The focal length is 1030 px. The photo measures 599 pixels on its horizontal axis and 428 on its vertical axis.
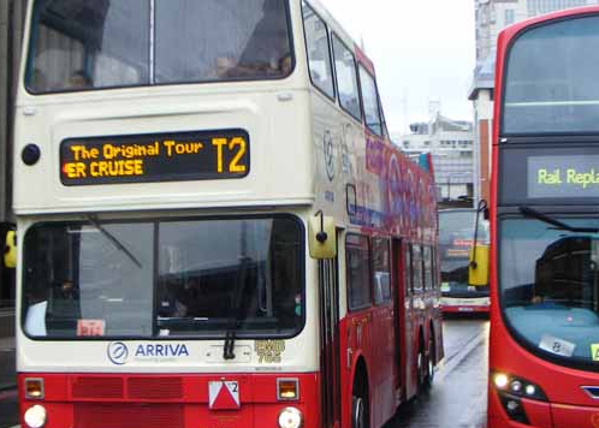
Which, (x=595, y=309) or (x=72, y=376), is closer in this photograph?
(x=72, y=376)

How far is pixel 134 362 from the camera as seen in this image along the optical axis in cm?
750

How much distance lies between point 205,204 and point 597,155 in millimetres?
3847

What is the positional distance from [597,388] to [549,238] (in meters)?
1.41

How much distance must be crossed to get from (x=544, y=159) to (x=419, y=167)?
20.1 ft

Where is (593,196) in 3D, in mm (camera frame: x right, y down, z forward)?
(2640, -157, 9217)

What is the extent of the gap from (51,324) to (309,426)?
2.10 meters

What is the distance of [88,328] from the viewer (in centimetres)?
764

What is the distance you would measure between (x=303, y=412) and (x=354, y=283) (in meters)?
2.05

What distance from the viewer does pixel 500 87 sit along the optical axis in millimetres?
9609

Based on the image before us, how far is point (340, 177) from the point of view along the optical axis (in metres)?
8.72

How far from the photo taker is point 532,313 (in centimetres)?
913

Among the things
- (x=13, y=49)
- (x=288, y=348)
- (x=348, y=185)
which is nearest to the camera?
(x=288, y=348)

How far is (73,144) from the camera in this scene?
7838 mm

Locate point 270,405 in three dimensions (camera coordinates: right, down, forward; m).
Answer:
(-0.21, 1.37, 7.36)

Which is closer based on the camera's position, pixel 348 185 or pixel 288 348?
pixel 288 348

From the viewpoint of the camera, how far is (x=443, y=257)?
3645cm

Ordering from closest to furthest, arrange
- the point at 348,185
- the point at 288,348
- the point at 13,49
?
1. the point at 288,348
2. the point at 348,185
3. the point at 13,49

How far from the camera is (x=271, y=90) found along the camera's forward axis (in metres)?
7.61

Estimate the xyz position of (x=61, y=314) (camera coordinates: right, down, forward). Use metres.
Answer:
(-1.79, 0.75, 7.73)

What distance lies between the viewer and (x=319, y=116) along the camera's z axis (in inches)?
318

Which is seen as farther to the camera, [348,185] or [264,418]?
[348,185]

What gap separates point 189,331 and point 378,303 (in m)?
3.43
